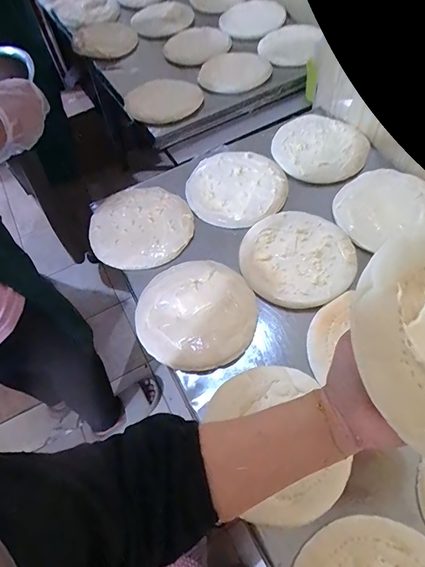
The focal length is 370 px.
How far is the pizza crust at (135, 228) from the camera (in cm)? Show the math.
Edges: (89, 228), (194, 228)
True size ≈ 20.6 cm
Size in pixels = 194 − 89 = 105 px
Depth = focal length × true size ÷ size in pixels = 370 × 20.6 ÷ 105 = 72.6 cm
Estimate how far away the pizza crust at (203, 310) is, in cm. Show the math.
Edges: (134, 316), (258, 316)
True size ≈ 20.7 cm
Size in pixels = 258 − 134 = 124 px
Depth = focal length × true size ÷ size in pixels = 370 × 20.7 ÷ 124 = 61.8 cm
